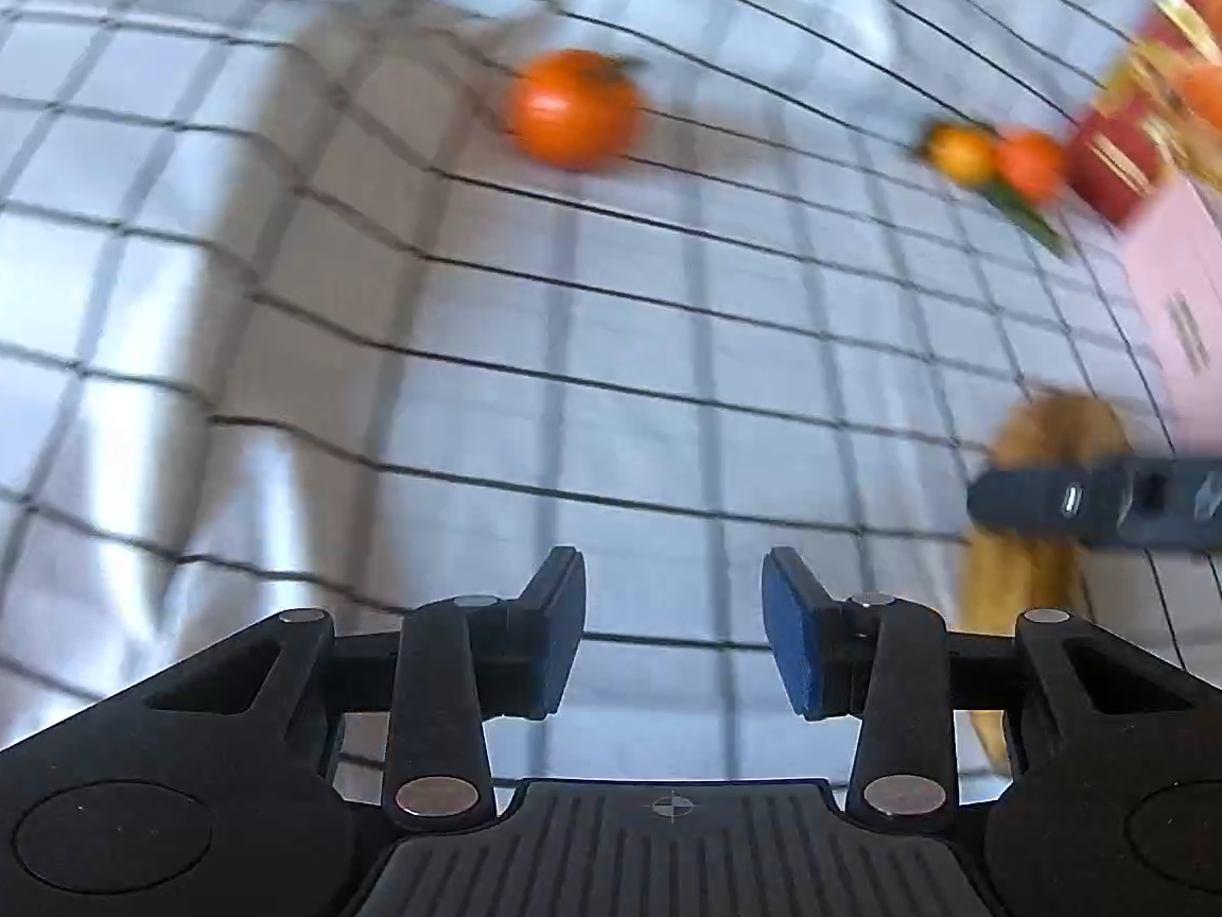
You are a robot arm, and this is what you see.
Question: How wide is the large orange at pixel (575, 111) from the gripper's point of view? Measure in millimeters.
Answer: 49

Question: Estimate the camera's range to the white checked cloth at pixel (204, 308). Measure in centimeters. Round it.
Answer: 18

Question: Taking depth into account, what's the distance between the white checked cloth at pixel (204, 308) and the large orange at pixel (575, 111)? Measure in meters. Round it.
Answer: 0.15

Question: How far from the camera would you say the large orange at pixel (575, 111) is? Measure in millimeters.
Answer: 269

